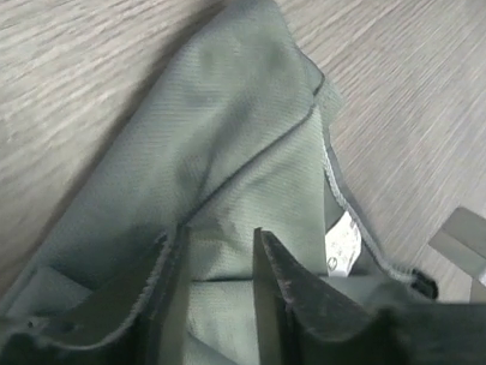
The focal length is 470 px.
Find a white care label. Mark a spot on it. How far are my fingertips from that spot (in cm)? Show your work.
Where the fingertips would meet: pixel (219, 239), depth ≈ 14.9 cm
White care label: pixel (342, 239), depth ≈ 22.7 cm
Ahead = object depth - fingertip depth = 22.7 - 14.9 = 7.8 cm
Right of the fingertips ≈ 5.7 cm
Down from the fingertips ≈ 1.0 cm
Distance = √(ahead² + right² + down²) = √(7.8² + 5.7² + 1.0²) = 9.7 cm
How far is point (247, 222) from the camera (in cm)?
16.8
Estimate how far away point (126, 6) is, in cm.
13.7
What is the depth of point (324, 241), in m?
0.21
